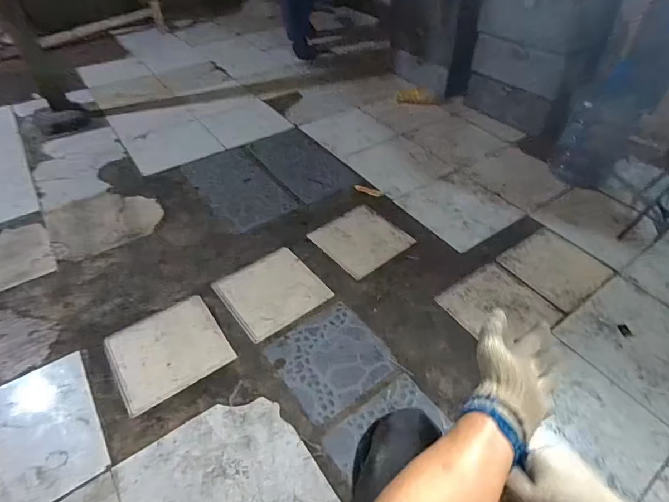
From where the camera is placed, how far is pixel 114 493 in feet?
3.179

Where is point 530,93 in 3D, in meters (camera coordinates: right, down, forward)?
(1.058, -0.843, 2.087)

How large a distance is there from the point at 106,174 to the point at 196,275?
2.855 feet

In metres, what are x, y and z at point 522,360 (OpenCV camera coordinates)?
(0.250, 0.144, 0.512)

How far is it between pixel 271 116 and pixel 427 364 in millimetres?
1689

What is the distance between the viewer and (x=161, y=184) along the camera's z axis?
73.77 inches

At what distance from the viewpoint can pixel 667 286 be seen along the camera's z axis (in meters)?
1.332

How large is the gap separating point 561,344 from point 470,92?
1675 millimetres

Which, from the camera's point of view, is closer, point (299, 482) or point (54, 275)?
point (299, 482)

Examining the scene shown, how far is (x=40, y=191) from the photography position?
1.888m

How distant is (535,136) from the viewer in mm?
2156

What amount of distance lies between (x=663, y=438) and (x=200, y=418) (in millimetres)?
1193

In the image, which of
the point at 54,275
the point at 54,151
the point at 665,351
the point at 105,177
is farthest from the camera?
the point at 54,151

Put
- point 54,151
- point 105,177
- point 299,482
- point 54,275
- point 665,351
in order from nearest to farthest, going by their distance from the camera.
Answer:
point 299,482
point 665,351
point 54,275
point 105,177
point 54,151

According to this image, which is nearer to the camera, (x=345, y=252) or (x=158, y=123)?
(x=345, y=252)

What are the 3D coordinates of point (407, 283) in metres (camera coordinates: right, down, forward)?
(0.257, 0.111, 1.376)

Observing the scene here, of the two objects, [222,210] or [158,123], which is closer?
[222,210]

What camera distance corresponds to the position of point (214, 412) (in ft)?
3.564

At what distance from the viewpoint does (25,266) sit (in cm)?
156.1

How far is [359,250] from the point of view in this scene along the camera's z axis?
1521mm

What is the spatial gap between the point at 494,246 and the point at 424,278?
0.317 metres

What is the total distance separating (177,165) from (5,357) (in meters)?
1.070

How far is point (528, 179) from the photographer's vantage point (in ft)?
5.952
